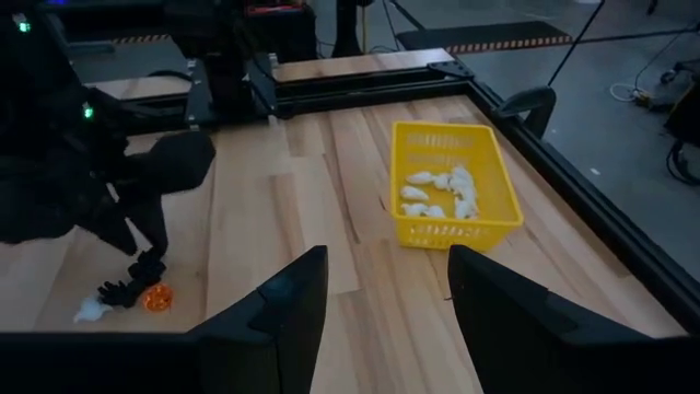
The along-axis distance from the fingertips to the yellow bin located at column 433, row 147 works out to 31.8 cm.
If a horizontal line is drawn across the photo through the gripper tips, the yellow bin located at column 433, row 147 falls above it.
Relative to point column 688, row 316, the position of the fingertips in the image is higher.
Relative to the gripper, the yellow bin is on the right.
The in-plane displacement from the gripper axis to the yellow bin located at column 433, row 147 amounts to 8.3 cm to the right and 3.5 cm down.
